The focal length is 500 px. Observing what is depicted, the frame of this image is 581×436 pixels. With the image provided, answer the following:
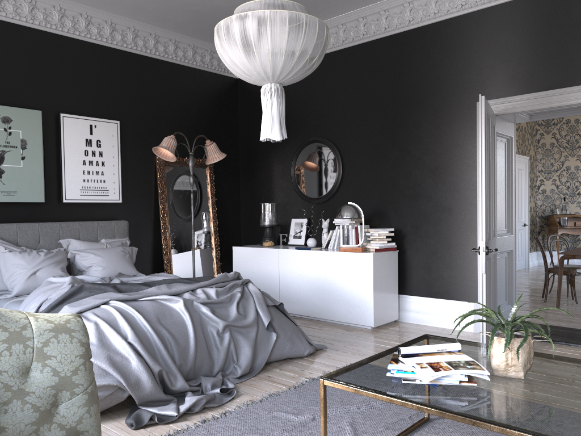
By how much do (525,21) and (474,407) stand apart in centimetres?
452

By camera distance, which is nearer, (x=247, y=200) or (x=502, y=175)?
(x=502, y=175)

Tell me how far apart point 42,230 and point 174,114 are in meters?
2.50

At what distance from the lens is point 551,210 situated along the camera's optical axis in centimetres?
1201

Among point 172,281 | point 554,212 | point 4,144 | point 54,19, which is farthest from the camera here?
point 554,212

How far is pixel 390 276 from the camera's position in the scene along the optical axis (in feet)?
19.6

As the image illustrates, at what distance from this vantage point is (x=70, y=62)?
6070 mm

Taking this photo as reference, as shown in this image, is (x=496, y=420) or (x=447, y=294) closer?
(x=496, y=420)

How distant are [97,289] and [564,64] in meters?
4.82

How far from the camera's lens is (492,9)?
5.36 meters

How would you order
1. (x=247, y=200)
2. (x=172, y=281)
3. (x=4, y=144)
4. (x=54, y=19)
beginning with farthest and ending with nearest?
1. (x=247, y=200)
2. (x=54, y=19)
3. (x=4, y=144)
4. (x=172, y=281)

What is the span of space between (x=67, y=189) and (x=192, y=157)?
157 centimetres

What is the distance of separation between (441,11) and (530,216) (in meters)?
7.47

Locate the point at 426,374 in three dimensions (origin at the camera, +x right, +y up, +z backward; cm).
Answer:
(59, -64, -218)

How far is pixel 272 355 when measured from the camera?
4.50 metres

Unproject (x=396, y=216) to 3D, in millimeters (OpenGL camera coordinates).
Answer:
(1314, 149, -6216)

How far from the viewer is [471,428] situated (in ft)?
10.2

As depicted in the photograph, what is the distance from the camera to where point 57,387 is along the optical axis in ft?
6.32

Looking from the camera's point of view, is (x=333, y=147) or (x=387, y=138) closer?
(x=387, y=138)

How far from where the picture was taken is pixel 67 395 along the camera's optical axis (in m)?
1.95

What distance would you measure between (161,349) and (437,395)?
7.17 feet

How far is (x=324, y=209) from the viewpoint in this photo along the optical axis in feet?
22.9

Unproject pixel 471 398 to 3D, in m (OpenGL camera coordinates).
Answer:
(0.76, -0.72, -2.13)
